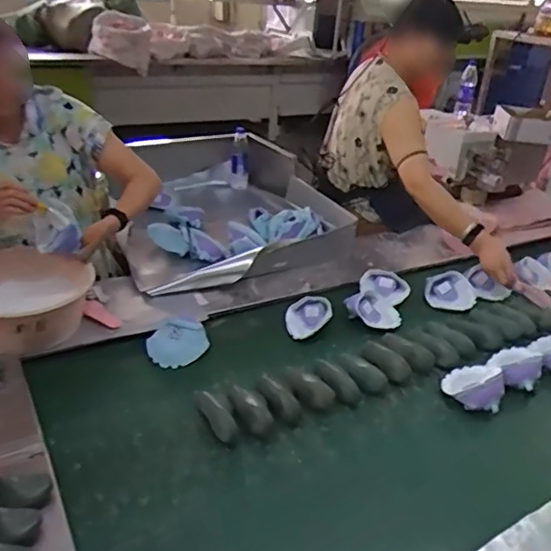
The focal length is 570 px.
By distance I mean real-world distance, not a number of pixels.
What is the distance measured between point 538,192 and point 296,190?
1.113 metres

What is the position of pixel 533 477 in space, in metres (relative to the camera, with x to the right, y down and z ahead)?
(0.510, 0.397, 1.125)

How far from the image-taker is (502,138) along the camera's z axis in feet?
7.146

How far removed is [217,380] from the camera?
4.192ft

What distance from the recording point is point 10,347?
1.260 m

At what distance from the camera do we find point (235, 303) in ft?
5.001

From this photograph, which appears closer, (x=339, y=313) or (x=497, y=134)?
(x=339, y=313)

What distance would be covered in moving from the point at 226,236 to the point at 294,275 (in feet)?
0.783

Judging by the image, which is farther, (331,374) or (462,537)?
(331,374)

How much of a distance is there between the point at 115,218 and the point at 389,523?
942 mm

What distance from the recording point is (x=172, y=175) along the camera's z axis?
238.6 cm

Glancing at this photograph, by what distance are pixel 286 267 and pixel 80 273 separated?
0.591 meters

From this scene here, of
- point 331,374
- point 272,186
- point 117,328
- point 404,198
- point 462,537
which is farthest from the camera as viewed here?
point 272,186

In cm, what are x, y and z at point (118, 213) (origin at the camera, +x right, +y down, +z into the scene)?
(-39.7, -15.6, 144.4)

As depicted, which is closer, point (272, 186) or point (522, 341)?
point (522, 341)

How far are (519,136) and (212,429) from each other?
164.5cm

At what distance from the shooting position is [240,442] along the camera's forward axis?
1094mm

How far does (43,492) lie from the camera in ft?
2.968

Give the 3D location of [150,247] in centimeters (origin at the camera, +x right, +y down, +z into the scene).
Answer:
(-37.0, -8.2, 169.4)

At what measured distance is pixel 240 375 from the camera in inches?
51.11

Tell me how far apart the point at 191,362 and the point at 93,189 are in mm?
617

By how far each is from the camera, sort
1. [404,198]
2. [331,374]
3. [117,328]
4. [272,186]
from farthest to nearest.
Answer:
[272,186] > [404,198] > [117,328] > [331,374]

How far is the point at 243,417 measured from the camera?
111.6cm
